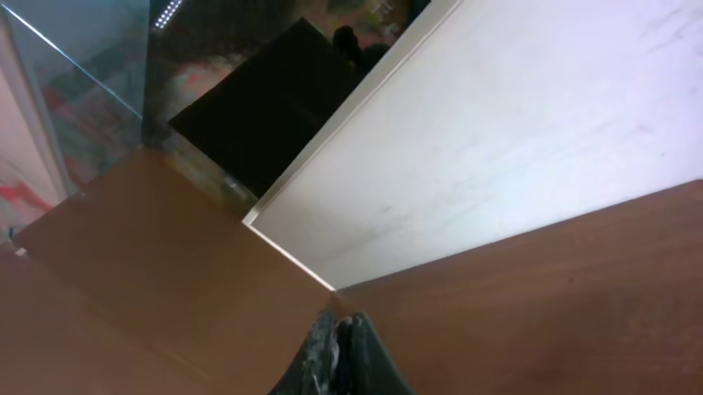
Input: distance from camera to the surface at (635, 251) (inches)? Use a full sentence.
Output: The distance between the lens and the surface at (635, 251) is 17.3 inches.
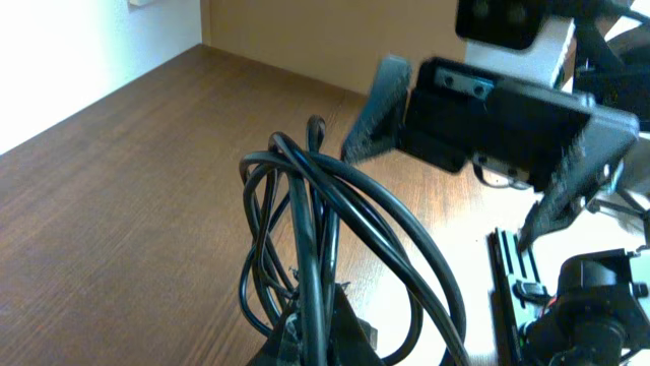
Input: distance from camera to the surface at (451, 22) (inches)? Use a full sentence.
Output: The distance between the lens and the surface at (451, 22) is 27.7 inches.
